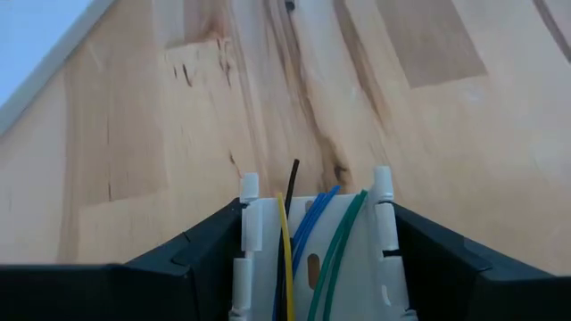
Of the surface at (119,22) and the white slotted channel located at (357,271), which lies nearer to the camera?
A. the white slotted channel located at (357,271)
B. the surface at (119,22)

A. the white slotted channel located at (357,271)

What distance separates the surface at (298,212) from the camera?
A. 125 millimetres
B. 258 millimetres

A. 125 millimetres

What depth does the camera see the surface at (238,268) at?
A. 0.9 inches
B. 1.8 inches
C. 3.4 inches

C. 3.4 inches

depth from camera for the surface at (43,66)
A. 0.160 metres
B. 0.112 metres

A. 0.160 metres

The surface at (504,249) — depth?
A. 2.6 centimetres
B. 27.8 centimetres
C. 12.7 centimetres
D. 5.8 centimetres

C. 12.7 centimetres

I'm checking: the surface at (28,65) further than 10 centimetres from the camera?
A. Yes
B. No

A. Yes

